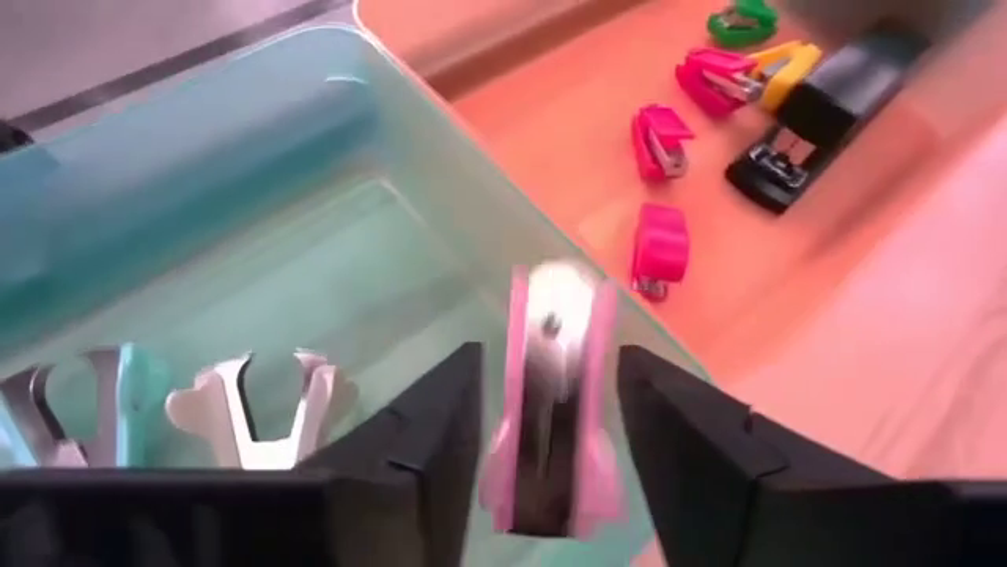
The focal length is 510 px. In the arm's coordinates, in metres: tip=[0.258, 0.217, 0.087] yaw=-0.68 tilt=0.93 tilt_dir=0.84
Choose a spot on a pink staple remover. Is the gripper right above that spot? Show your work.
Pink staple remover: pixel (549, 392)
Where the gripper would land: (554, 377)
Offset right in the picture ≈ -0.003 m
Offset up in the picture ≈ -0.008 m
Picture right, in the arm's axes = (cos(yaw), sin(yaw)) = (cos(-0.68), sin(-0.68)) = (0.778, -0.629)
Picture up, in the arm's axes = (-sin(yaw), cos(yaw)) = (0.629, 0.778)
Move = offset right × picture right + offset up × picture up = -0.003 × (0.778, -0.629) + (-0.008) × (0.629, 0.778) = (-0.007, -0.004) m
Target = tip + move = (0.258, 0.217) + (-0.007, -0.004) = (0.251, 0.213) m
Length of the move = √((-0.007)² + (-0.004)²) = 0.008 m
Lined up (within 0.02 m)? 0.008 < 0.02, so yes
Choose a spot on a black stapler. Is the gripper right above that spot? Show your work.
Black stapler: pixel (818, 117)
Where the gripper would land: (554, 377)
Offset right in the picture ≈ 0.120 m
Offset up in the picture ≈ 0.129 m
Picture right, in the arm's axes = (cos(yaw), sin(yaw)) = (cos(-0.68), sin(-0.68)) = (0.778, -0.629)
Picture up, in the arm's axes = (-sin(yaw), cos(yaw)) = (0.629, 0.778)
Move = offset right × picture right + offset up × picture up = 0.120 × (0.778, -0.629) + 0.129 × (0.629, 0.778) = (0.175, 0.025) m
Target = tip + move = (0.258, 0.217) + (0.175, 0.025) = (0.433, 0.242) m
Length of the move = √(0.175² + 0.025²) = 0.177 m
Lined up (within 0.02 m)? 0.177 ≥ 0.02, so no
